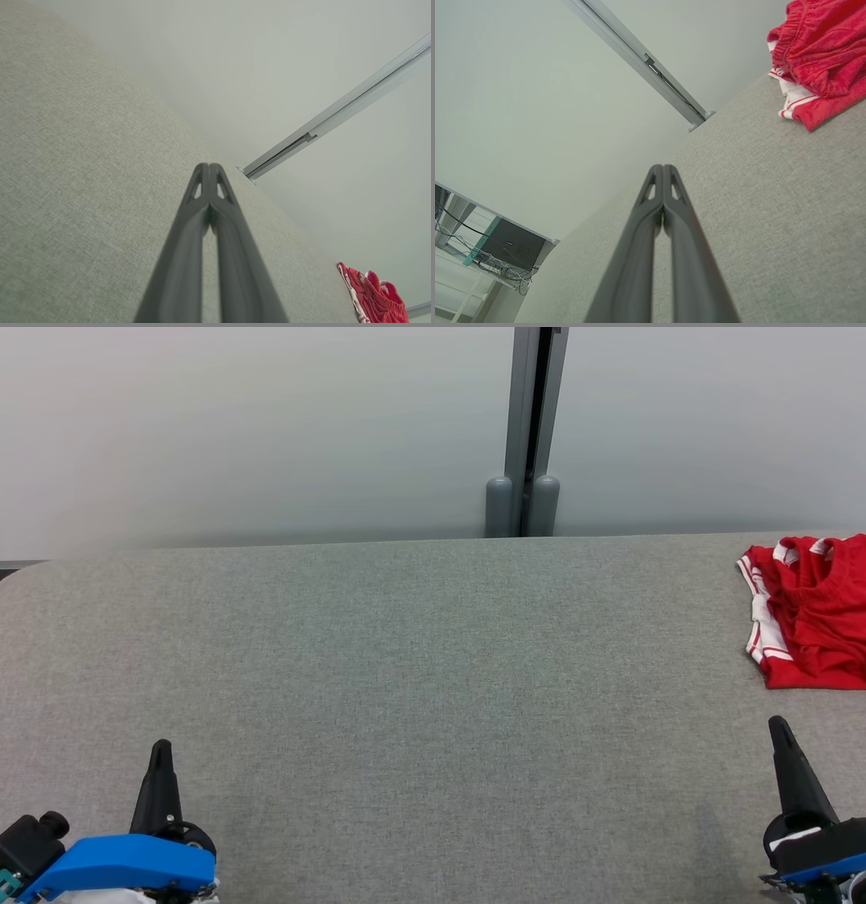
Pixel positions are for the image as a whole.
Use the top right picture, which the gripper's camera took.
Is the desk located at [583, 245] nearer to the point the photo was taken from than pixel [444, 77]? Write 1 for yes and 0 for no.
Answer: 1
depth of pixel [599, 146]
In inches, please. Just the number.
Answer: 32.0
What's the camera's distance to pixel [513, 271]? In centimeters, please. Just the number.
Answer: 179.0
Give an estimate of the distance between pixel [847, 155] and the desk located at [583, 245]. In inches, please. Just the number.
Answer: 18.9
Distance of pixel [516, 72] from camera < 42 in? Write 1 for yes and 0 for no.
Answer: 1
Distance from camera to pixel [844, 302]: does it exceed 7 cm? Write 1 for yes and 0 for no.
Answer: 1
